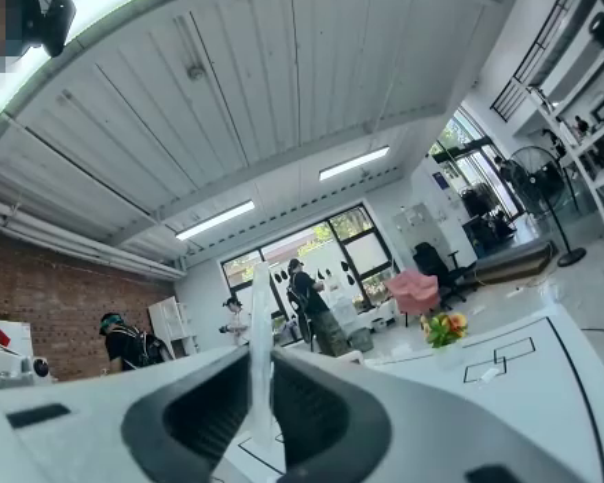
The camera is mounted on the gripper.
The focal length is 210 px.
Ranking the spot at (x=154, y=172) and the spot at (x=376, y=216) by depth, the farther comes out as the spot at (x=376, y=216).
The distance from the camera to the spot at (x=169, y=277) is 3.56 m.
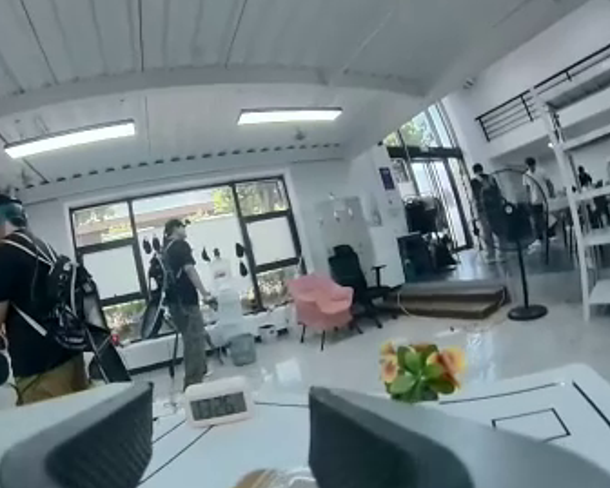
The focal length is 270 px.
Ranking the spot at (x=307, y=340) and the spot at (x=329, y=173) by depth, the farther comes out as the spot at (x=329, y=173).
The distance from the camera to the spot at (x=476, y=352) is 2.06 m.
